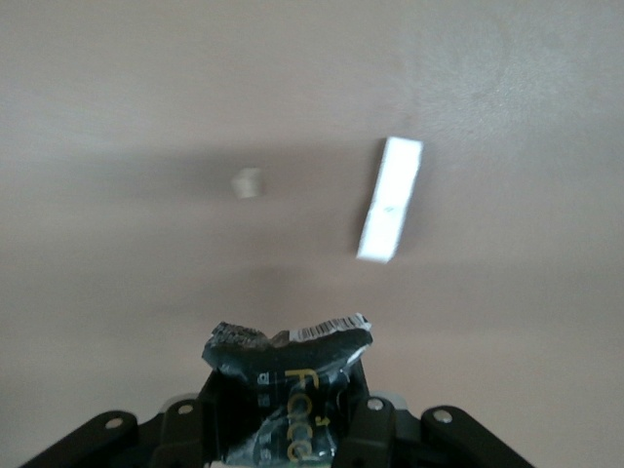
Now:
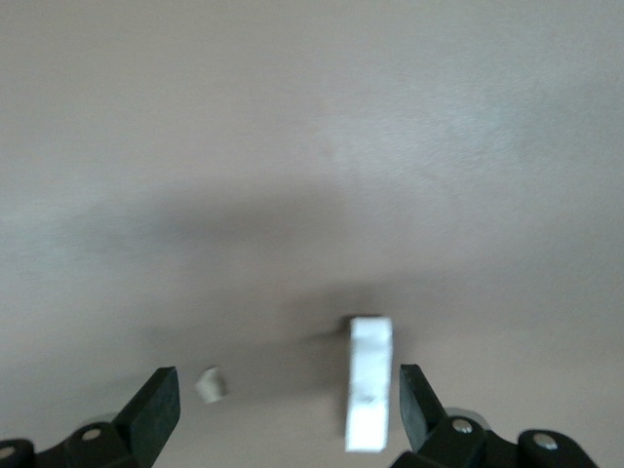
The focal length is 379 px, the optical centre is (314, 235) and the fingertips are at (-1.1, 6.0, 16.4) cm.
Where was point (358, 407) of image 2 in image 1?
[377, 215]
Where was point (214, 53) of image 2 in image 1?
out of view
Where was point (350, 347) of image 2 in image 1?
[382, 160]
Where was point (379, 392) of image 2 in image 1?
[400, 203]
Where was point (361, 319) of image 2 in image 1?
[396, 138]
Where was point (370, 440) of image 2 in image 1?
[381, 248]
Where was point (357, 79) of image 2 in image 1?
out of view
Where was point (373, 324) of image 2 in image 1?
[407, 142]
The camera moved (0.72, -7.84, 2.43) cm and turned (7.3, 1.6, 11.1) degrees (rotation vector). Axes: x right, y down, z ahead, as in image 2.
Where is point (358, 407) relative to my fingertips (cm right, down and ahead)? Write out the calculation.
Same point in image 1: (377, 215)
Lens distortion: small
Corrected for the turn = (377, 215) rotated by (-7.3, -1.6, -11.1) degrees = (366, 252)
Disparity in y = 252 - 407 = -155 px
Pixels from centre = 252 - 235 = 17 px
Depth = (focal length * move down - pixels from centre * move ahead) / disparity = (379 * (-7.84) - 17 * 2.43) / (-155) = (-2971.36 - 41.31) / (-155) = -3012.67 / (-155) = 19.4 cm
Right of the camera = (x - centre x) * depth / focal length = (358 - 314) * 19.4 / 379 = 2.3 cm
Down from the camera = (y - centre y) * depth / focal length = (407 - 235) * 19.4 / 379 = 8.8 cm
From the fingertips = (right, down, depth) - fingertips = (2.3, 8.8, 19.4) - (-1.1, 6.0, 16.4) = (3.4, 2.8, 3.0) cm
Would the fingertips close on that exact spot? no
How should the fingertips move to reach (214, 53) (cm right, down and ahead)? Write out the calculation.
Same point in image 1: out of view, so can't triangulate
Depth by eye: about 18.7 cm
Right of the camera = (x - centre x) * depth / focal length = (214 - 314) * 18.7 / 379 = -4.9 cm
Down from the camera = (y - centre y) * depth / focal length = (53 - 235) * 18.7 / 379 = -9.0 cm
From the fingertips = (right, down, depth) - fingertips = (-4.9, -9.0, 18.7) - (-1.1, 6.0, 16.4) = (-3.8, -15.0, 2.3) cm
Would the fingertips close on that exact spot? no
